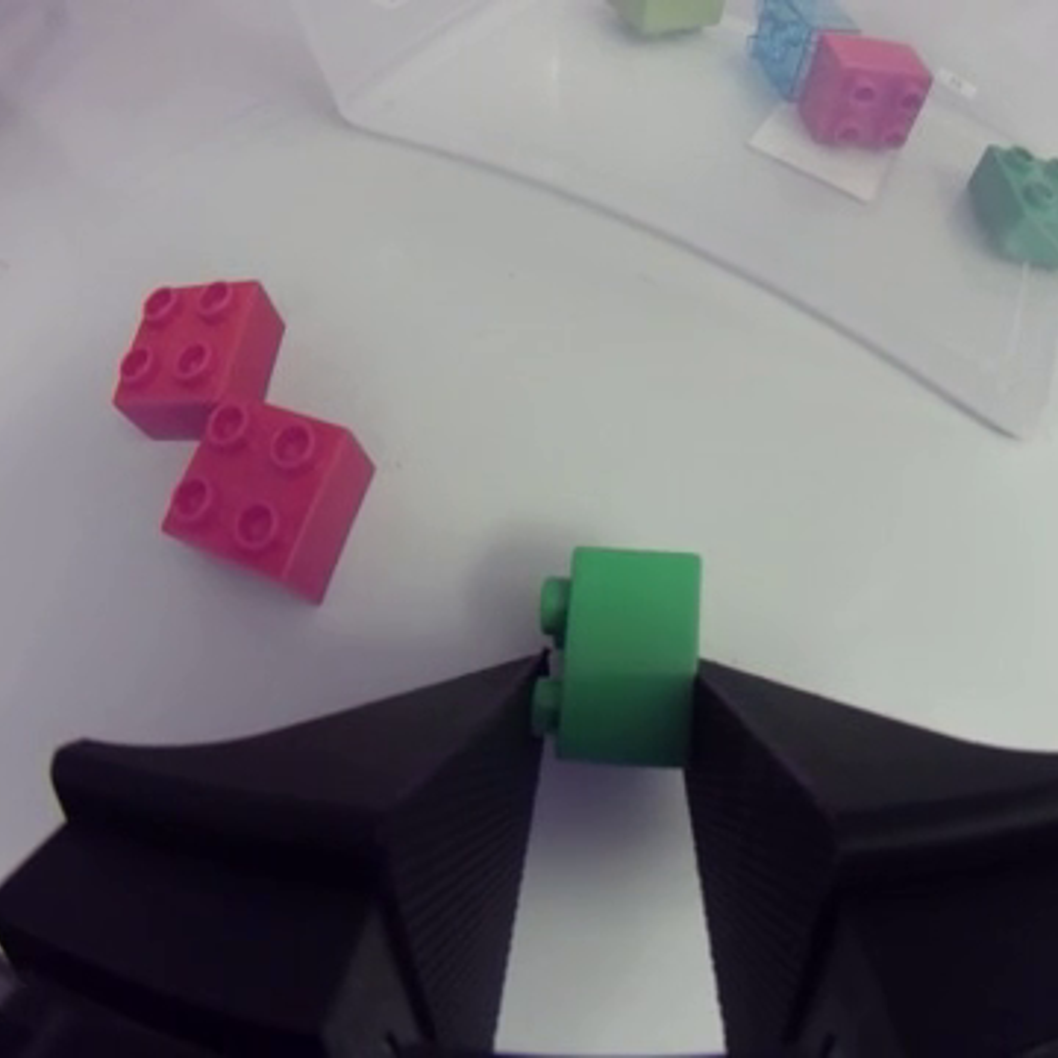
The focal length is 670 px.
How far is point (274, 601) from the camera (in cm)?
12.2
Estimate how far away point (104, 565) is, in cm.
12.1
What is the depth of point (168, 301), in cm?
12.6
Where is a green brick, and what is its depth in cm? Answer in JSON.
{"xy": [630, 648], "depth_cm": 9.5}
